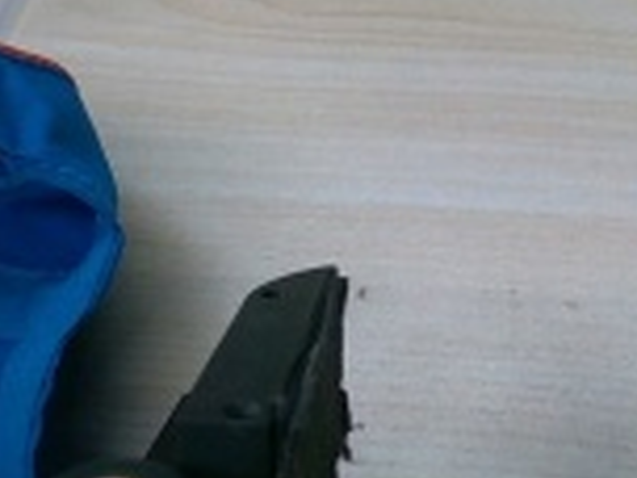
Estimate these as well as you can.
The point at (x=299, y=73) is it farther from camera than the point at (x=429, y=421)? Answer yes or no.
yes

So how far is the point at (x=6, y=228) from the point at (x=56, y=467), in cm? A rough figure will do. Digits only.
4

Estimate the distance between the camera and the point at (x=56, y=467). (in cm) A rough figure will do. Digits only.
16

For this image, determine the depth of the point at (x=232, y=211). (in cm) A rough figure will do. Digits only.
18

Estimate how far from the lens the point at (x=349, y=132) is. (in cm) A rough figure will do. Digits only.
18

